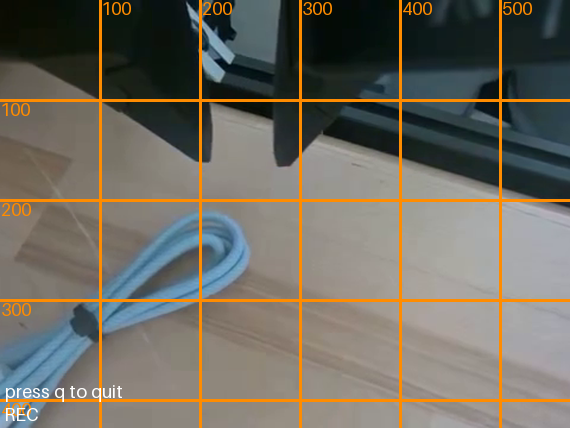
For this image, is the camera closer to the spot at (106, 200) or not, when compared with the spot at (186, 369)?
No.

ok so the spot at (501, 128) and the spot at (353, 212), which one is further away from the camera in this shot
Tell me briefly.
The farther one is the spot at (501, 128).

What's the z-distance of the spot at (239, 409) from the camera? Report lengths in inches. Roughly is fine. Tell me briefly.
5 inches.

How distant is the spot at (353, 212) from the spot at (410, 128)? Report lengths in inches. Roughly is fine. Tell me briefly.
Around 2 inches.

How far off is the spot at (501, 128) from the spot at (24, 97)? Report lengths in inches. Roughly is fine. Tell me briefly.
They're about 9 inches apart.

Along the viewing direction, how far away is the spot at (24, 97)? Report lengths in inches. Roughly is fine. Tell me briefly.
Depth: 7 inches.

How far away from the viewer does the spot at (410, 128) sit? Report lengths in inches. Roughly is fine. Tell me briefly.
Looks like 7 inches.

